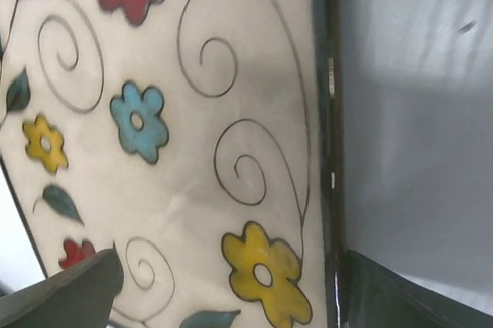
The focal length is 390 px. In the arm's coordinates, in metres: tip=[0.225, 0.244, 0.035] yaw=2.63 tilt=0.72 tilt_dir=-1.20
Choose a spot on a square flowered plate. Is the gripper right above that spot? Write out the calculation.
Square flowered plate: pixel (159, 108)
Spot straight below the gripper: (248, 247)
Error right in the picture ≈ -0.045 m
Error up in the picture ≈ 0.052 m
Picture right, in the arm's axes = (cos(yaw), sin(yaw)) = (cos(2.63), sin(2.63)) = (-0.872, 0.490)
Picture up, in the arm's axes = (-sin(yaw), cos(yaw)) = (-0.490, -0.872)
Move = error right · picture right + error up · picture up = -0.045 · (-0.872, 0.490) + 0.052 · (-0.490, -0.872) = (0.014, -0.067) m
Target = tip + move = (0.225, 0.244) + (0.014, -0.067) = (0.239, 0.177) m
Distance to move = √(0.014² + (-0.067)²) = 0.068 m
Lined up (within 0.02 m)? 0.068 ≥ 0.02, so no
